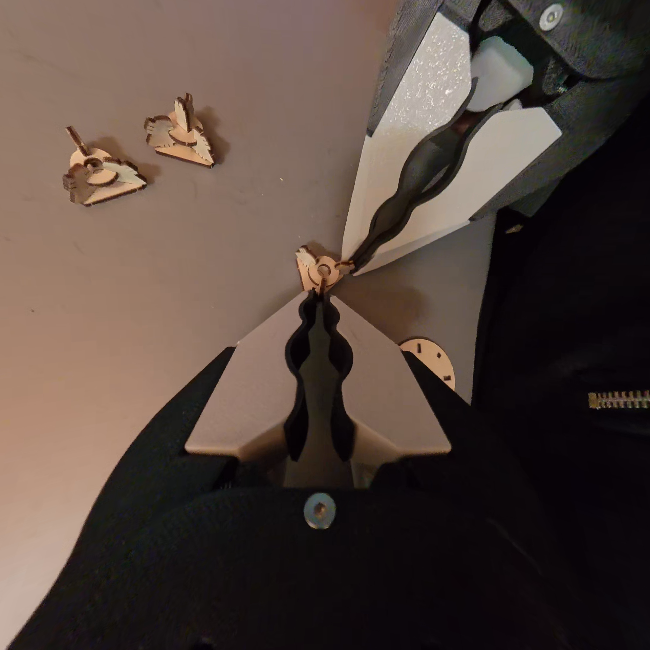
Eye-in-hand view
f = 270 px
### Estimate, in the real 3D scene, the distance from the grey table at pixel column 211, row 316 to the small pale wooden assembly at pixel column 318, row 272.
6.2 centimeters

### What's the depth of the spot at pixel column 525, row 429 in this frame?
15.4 centimeters

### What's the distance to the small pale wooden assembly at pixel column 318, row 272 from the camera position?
15.4 centimeters

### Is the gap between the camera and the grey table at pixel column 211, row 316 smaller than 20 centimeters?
yes

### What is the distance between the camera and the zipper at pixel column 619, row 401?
11.8 centimeters

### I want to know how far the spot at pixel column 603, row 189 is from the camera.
14.2 centimeters

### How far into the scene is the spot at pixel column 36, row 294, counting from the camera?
11.9 centimeters

